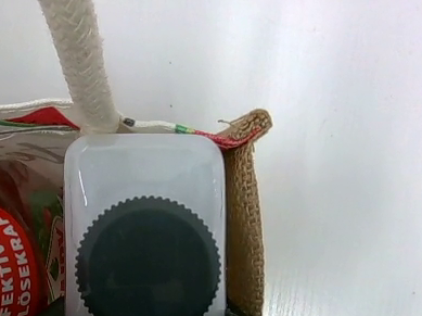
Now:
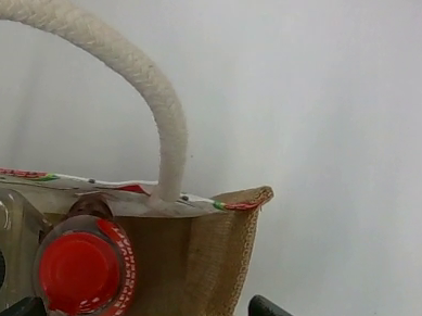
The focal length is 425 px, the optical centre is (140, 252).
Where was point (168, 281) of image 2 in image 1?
hidden
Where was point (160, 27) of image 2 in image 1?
out of view
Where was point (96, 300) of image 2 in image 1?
moved
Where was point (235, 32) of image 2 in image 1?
out of view
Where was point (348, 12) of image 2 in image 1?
out of view
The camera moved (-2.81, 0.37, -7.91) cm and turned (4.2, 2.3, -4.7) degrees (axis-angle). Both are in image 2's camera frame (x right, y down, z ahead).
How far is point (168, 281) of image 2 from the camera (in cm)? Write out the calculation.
In image 1: hidden, so can't triangulate
Depth by eye ~ 34.5 cm
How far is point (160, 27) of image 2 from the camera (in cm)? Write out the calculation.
In image 1: out of view, so can't triangulate
Depth by eye ~ 36.3 cm
